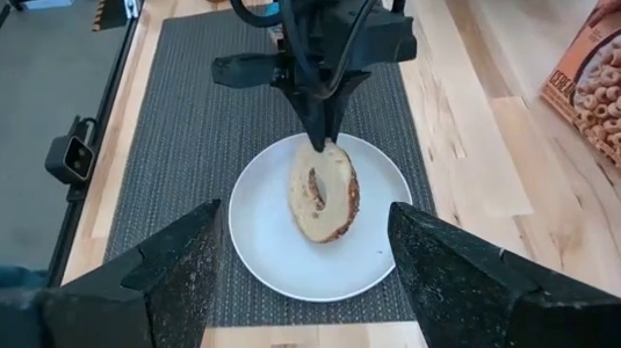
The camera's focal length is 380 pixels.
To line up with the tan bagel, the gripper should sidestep right.
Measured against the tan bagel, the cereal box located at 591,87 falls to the right in the image.
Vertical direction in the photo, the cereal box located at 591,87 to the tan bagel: down.
